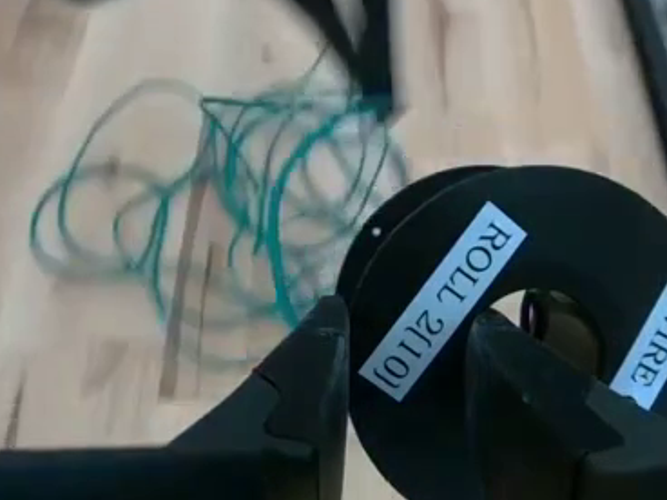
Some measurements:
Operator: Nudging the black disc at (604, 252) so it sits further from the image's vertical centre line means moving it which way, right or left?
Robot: Right.
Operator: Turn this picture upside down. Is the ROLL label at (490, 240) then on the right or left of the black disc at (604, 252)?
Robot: Right.
